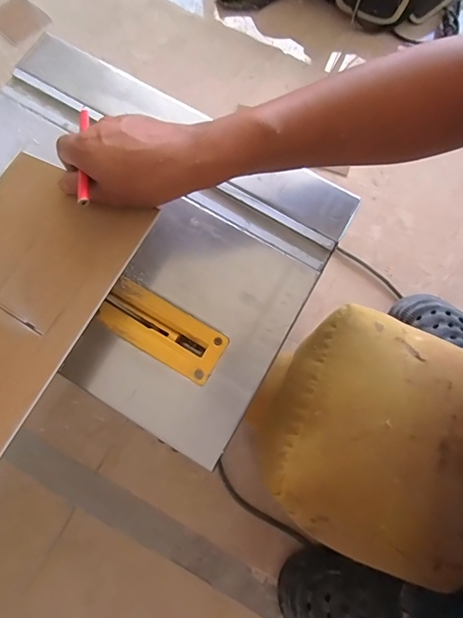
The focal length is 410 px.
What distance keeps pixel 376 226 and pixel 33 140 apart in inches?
21.36

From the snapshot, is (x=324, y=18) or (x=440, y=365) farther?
(x=324, y=18)

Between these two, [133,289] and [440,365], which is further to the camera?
[440,365]

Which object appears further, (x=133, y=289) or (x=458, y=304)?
(x=458, y=304)

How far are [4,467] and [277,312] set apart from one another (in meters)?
0.486

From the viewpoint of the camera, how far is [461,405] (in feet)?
1.324

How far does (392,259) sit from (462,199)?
0.175m

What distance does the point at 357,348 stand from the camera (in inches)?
16.91

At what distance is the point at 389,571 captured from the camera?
0.415m

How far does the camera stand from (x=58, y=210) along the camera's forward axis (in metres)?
0.361

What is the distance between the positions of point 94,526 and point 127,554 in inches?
2.41

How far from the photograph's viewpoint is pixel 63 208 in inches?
14.22

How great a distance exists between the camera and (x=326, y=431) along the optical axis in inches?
16.07

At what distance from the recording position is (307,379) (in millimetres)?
450

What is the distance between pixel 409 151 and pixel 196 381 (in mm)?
264

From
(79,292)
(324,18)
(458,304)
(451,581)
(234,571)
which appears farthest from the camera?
(324,18)

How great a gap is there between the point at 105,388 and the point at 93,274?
0.103 m

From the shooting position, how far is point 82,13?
749 mm

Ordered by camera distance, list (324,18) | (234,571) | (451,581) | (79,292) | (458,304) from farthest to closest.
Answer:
(324,18) > (458,304) > (234,571) > (451,581) > (79,292)

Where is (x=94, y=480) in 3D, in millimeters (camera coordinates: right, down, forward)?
(-203, 252, 614)

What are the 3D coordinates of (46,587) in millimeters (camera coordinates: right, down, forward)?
(-257, 384, 583)

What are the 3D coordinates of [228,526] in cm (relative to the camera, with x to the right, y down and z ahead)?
(-0.5, 31.7, 61.9)

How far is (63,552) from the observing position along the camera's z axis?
1.956 ft
